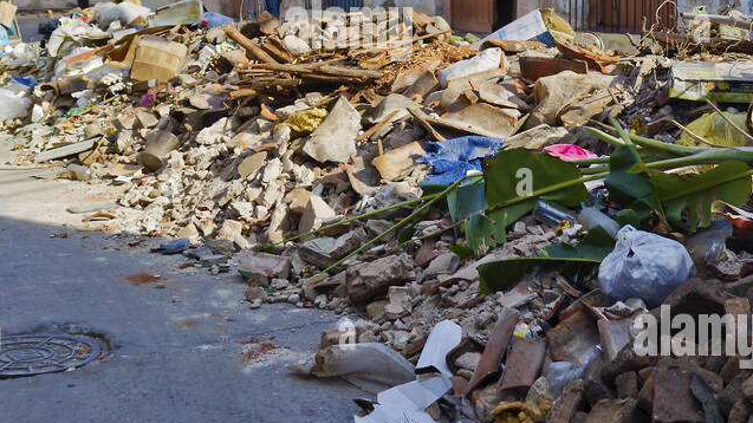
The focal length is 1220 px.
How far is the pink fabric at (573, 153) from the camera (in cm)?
692.2
